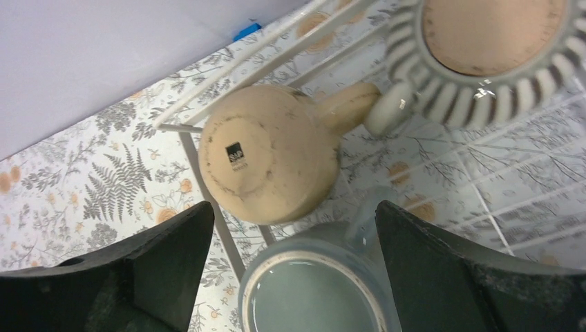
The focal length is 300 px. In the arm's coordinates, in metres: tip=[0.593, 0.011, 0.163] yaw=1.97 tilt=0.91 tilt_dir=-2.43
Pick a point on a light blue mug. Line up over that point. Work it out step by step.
Light blue mug: at (316, 286)
Going straight down, the gripper lands at: (326, 194)
Gap right in the image ≈ 0.003 m
Gap up in the image ≈ -0.050 m
Image right, in the arm's axes = (cos(yaw), sin(yaw)) = (cos(1.97), sin(1.97)) = (-0.389, 0.921)
Image up, in the arm's axes = (-sin(yaw), cos(yaw)) = (-0.921, -0.389)
Move = gap right × image right + gap up × image up = 0.003 × (-0.389, 0.921) + (-0.050) × (-0.921, -0.389) = (0.045, 0.022) m
Target = tip + move = (0.593, 0.011) + (0.045, 0.022) = (0.638, 0.033) m
Length of the move = √(0.045² + 0.022²) = 0.050 m
Lined up to begin with (within 0.02 m)? 0.050 ≥ 0.02, so no
